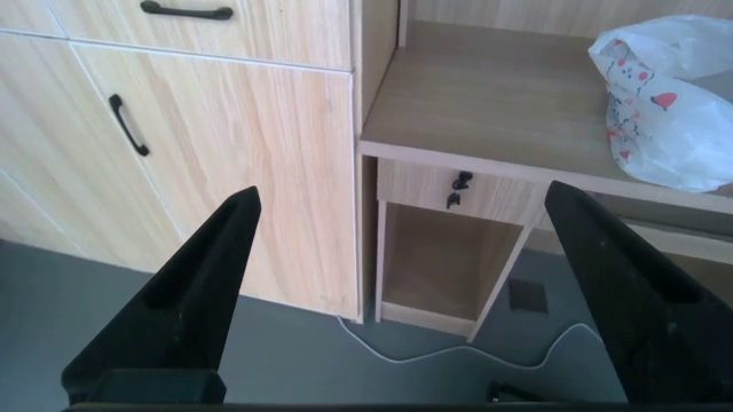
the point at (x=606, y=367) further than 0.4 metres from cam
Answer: yes
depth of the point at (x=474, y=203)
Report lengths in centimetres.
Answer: 62.3 centimetres
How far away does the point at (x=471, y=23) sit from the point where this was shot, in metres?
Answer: 0.801 metres
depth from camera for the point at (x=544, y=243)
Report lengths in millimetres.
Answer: 1163 millimetres
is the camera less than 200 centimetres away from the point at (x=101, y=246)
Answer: yes
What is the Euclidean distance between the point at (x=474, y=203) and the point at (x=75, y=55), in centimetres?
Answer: 65.6 centimetres
